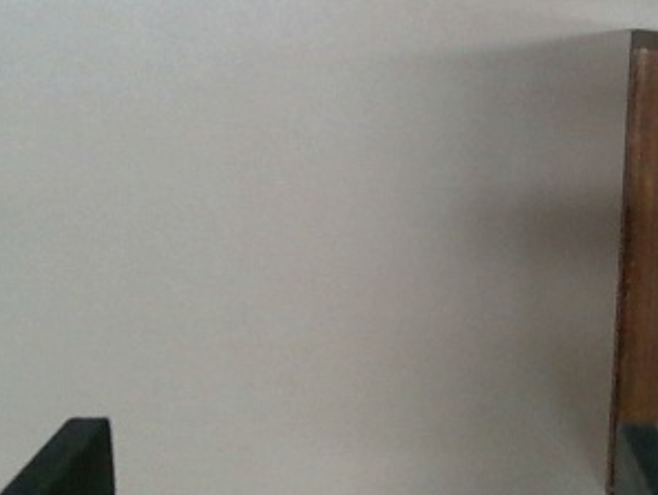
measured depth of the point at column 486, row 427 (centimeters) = 64.4
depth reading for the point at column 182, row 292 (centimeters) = 64.1
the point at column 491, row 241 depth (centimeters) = 60.5
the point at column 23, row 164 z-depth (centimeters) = 62.7
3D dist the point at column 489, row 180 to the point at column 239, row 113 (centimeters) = 18.0
